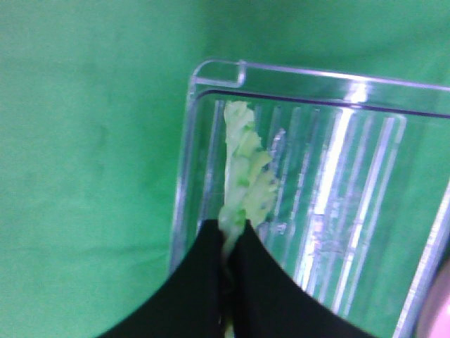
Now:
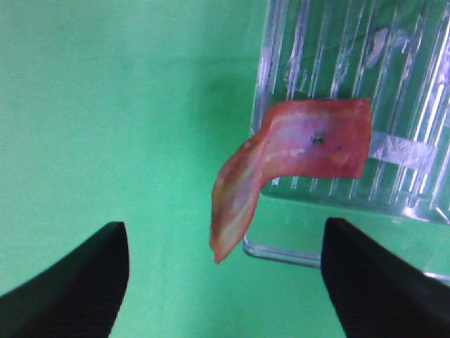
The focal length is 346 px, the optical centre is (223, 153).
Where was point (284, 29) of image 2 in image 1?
[188, 222]
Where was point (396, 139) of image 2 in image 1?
hidden
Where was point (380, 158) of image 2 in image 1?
hidden
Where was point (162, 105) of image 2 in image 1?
[79, 286]
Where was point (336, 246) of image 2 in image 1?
on the gripper
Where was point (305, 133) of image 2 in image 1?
hidden
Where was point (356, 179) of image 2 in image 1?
hidden
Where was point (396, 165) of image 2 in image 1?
hidden
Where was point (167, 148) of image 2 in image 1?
[85, 321]
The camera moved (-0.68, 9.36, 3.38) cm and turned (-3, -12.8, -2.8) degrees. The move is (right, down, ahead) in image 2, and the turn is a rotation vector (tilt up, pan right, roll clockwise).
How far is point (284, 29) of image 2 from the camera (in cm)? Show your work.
In image 1: (188, 222)
Lens distortion: small
Corrected for the turn = (188, 222) rotated by (3, 12.8, 2.8) degrees = (263, 203)
Shift in y = 203 - 29 = 174 px
Pixels from centre = 203 - 153 = 50 px
Depth = (focal length × move down - pixels from centre × move ahead) / shift = (346 × 9.36 - 50 × 3.38) / 174 = (3238.56 - 169) / 174 = 3069.56 / 174 = 17.6 cm
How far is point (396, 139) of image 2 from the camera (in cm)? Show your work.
In image 1: hidden, so can't triangulate
Estimated depth ≈ 18.7 cm
